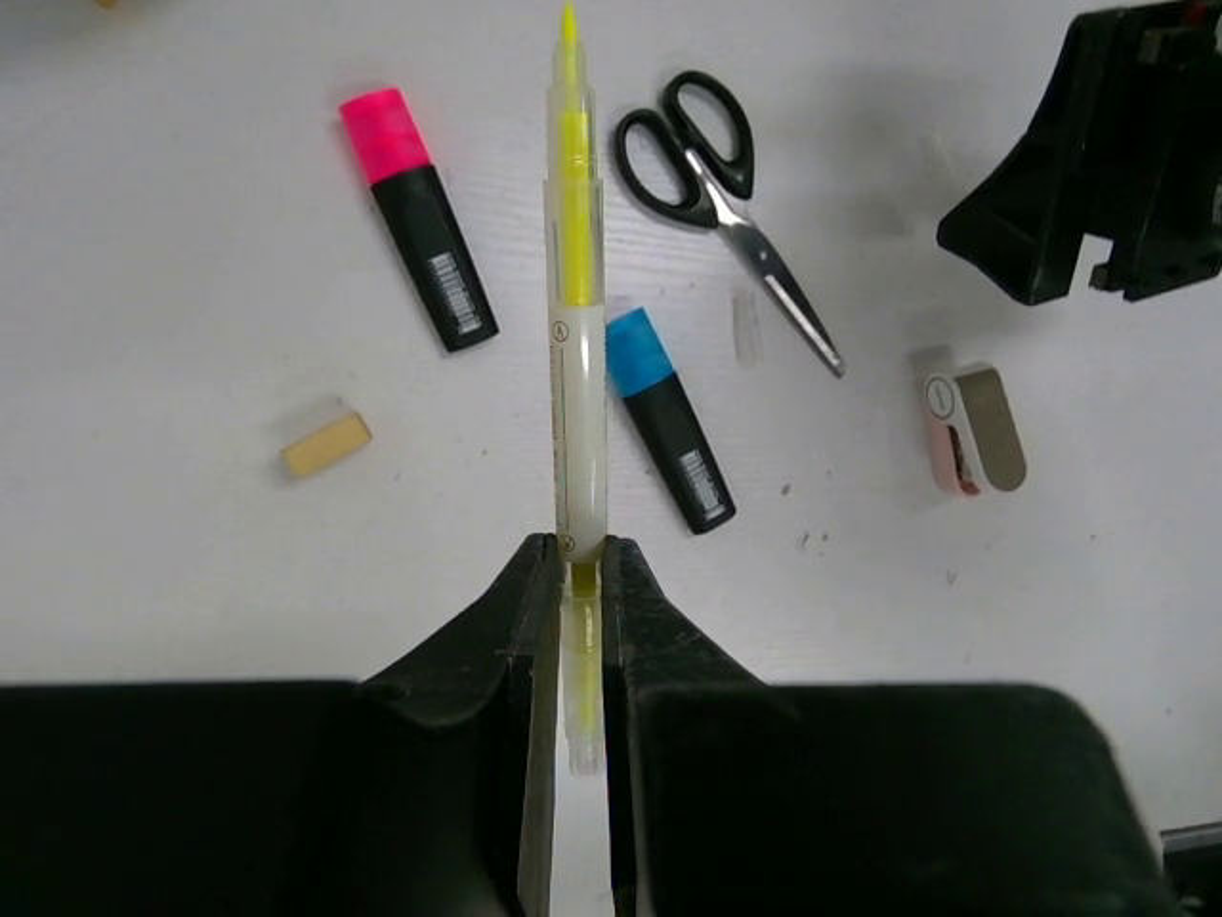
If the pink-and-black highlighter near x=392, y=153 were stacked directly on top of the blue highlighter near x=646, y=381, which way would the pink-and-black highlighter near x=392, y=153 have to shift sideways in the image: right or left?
Right.

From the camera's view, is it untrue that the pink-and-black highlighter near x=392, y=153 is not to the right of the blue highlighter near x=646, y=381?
No.

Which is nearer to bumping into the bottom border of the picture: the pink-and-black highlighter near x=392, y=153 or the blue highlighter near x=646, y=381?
The blue highlighter.

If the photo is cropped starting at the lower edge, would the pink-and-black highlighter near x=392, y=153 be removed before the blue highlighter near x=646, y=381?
No.

